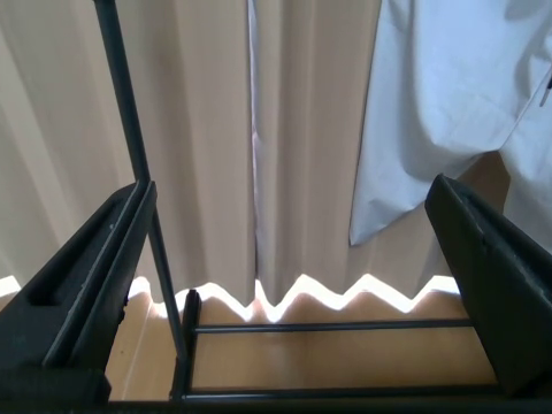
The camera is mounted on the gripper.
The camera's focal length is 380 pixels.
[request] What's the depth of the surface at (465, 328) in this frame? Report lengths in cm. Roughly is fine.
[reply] It's 94 cm away.
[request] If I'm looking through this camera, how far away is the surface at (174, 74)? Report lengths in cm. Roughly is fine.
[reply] Depth: 67 cm.
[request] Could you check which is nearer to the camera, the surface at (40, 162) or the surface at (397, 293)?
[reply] The surface at (40, 162), I think.
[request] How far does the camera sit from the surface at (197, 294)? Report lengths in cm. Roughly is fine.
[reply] Roughly 101 cm.
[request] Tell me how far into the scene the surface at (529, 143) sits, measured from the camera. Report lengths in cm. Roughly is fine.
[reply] 47 cm from the camera.
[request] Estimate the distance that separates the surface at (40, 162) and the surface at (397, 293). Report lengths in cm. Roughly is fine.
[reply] About 88 cm apart.
